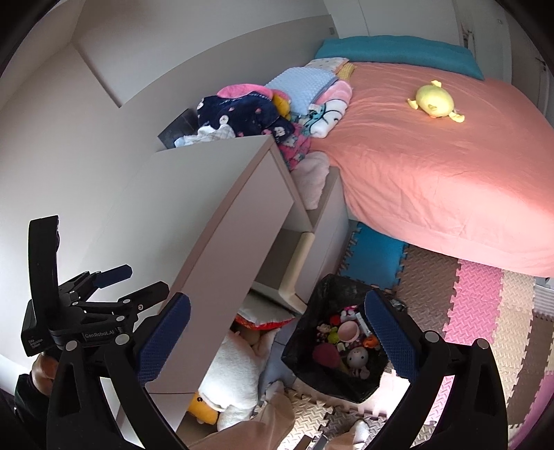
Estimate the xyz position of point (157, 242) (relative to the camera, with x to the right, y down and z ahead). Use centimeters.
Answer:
(-19.8, 1.5, 31.1)

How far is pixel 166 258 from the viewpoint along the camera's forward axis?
279mm

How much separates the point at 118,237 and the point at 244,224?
31.4 cm

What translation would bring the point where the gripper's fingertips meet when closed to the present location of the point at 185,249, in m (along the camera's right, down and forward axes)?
(-0.127, -0.013, 0.143)

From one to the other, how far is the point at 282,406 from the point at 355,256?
0.739 metres

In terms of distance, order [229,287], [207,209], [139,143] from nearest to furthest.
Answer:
[207,209], [229,287], [139,143]

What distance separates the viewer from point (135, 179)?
1.792 feet

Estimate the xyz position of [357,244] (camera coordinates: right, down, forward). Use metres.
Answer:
(0.388, 0.057, 0.975)

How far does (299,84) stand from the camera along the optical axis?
75.9 cm

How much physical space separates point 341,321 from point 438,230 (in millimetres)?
524

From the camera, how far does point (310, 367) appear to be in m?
0.601

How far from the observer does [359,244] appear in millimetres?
970

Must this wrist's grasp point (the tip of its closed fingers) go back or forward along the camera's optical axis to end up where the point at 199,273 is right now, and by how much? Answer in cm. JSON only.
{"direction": "forward", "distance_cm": 15.6}

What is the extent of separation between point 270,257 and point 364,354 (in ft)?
1.662

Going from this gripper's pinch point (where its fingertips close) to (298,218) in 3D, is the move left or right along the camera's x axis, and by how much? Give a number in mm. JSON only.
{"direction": "right", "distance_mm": 56}

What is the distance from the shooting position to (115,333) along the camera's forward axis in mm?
111

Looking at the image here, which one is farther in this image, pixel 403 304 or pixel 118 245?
pixel 403 304

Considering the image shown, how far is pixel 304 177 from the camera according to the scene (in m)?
0.650

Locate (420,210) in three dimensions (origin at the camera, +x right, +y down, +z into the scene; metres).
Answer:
(0.505, -0.080, 0.627)

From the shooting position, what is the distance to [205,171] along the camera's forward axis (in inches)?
14.47

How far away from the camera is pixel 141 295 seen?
0.488 ft

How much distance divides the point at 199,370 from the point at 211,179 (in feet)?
1.149

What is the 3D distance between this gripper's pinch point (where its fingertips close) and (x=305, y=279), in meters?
0.499

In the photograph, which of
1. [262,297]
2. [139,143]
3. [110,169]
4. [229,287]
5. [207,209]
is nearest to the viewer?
[207,209]

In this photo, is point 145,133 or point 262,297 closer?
point 145,133

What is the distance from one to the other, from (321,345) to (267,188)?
64.7 centimetres

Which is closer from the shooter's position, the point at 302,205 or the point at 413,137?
the point at 302,205
